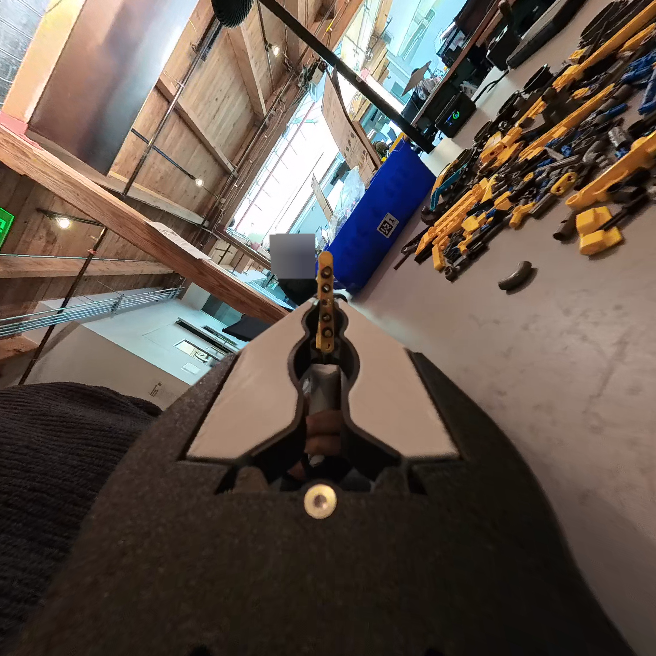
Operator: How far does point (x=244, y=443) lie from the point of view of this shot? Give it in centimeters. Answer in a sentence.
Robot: Point (x=244, y=443) lies at roughly 6.7 centimeters from the camera.
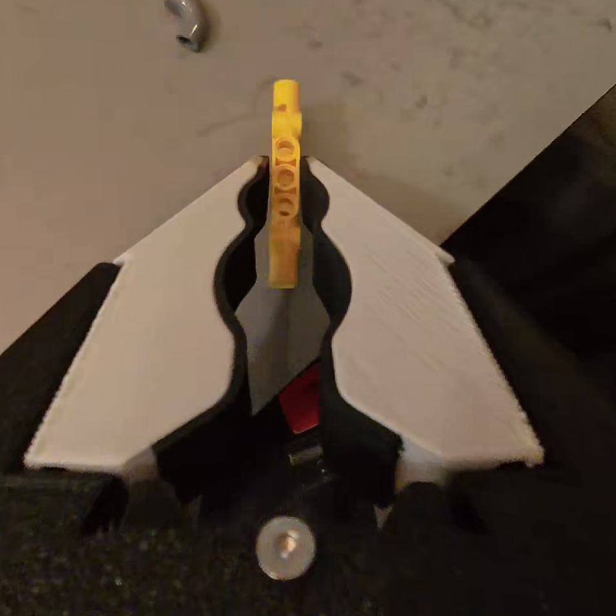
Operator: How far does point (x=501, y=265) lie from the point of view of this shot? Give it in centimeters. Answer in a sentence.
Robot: Point (x=501, y=265) lies at roughly 30.8 centimeters from the camera.
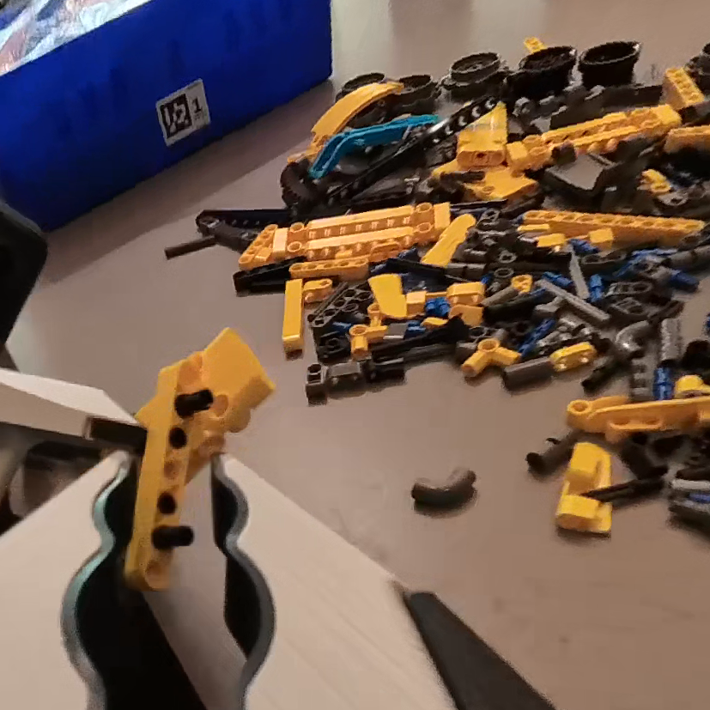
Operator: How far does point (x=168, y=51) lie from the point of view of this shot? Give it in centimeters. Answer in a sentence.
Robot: Point (x=168, y=51) lies at roughly 51.5 centimeters from the camera.
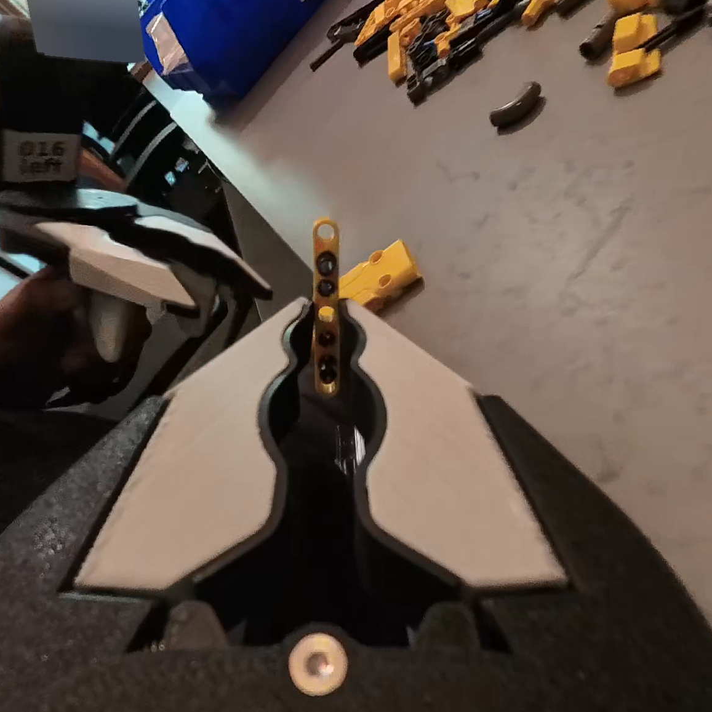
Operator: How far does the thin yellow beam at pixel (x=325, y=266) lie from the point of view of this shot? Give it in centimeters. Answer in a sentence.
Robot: The thin yellow beam at pixel (x=325, y=266) lies at roughly 13.6 centimeters from the camera.
